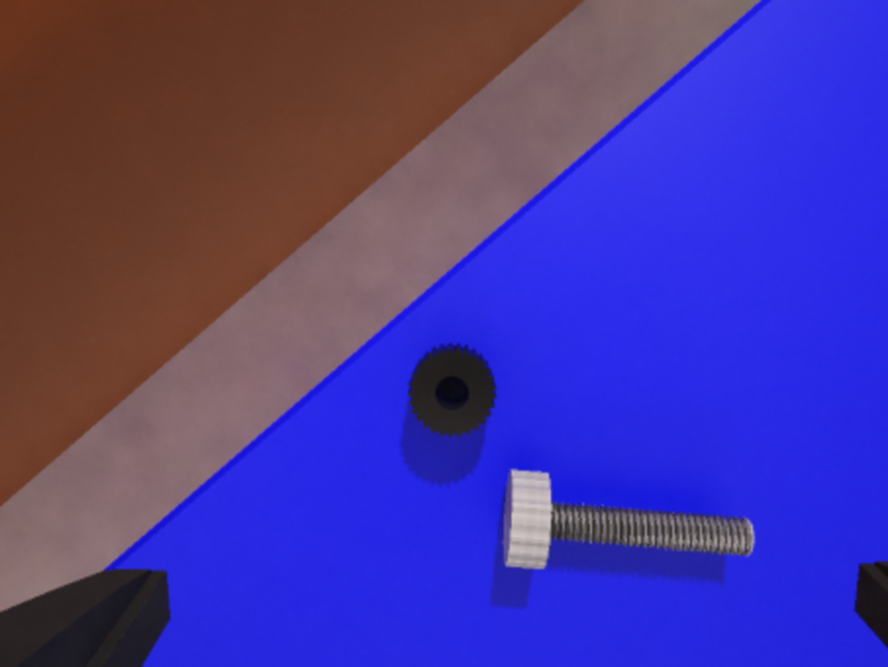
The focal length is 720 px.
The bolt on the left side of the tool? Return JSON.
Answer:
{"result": false}
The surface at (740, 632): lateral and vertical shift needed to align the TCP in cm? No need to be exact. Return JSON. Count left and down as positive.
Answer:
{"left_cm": -7, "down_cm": 8}
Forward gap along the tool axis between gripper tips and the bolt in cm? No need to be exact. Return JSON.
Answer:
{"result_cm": 10}
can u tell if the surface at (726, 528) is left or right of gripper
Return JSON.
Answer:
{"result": "right"}
